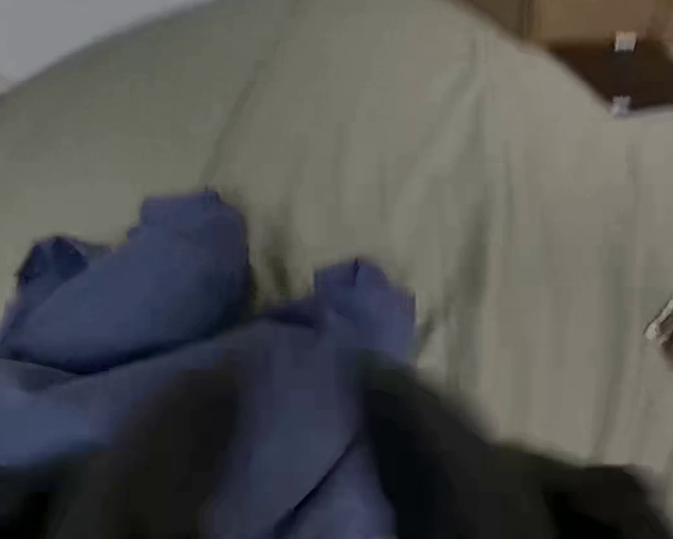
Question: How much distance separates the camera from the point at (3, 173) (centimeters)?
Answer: About 44.2 centimeters from the camera.

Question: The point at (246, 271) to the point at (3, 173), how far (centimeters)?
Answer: It's about 57.1 centimeters.

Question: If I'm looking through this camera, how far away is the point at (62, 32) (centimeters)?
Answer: It's 68.9 centimeters away.

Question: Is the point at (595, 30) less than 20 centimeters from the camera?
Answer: No.

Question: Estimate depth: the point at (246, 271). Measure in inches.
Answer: Its depth is about 9.9 inches.

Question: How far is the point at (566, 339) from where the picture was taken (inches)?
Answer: Somewhere near 8.2 inches.

